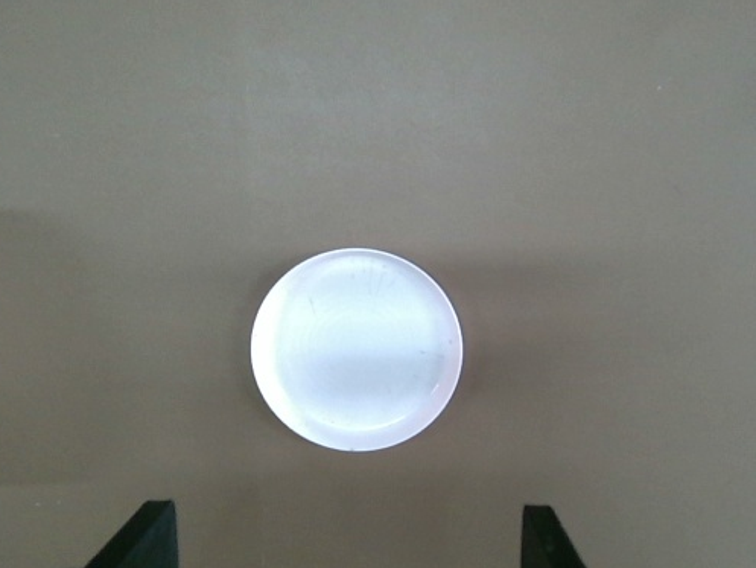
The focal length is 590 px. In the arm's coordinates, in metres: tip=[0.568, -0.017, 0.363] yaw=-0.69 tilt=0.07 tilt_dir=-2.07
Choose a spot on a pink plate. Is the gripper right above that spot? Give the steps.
Pink plate: pixel (356, 351)
Where the gripper would land: (372, 297)
Offset right in the image ~ -0.016 m
Offset up in the image ~ -0.048 m
Image right, in the arm's axes = (cos(yaw), sin(yaw)) = (cos(-0.69), sin(-0.69)) = (0.771, -0.637)
Image up, in the arm's axes = (-sin(yaw), cos(yaw)) = (0.637, 0.771)
Move = offset right * image right + offset up * image up = -0.016 * (0.771, -0.637) + (-0.048) * (0.637, 0.771) = (-0.043, -0.027) m
Goal = tip + move = (0.568, -0.017) + (-0.043, -0.027) = (0.525, -0.044) m
Distance to move = sqrt((-0.043)**2 + (-0.027)**2) = 0.051 m
Lined up (within 0.02 m)? 0.051 >= 0.02, so no
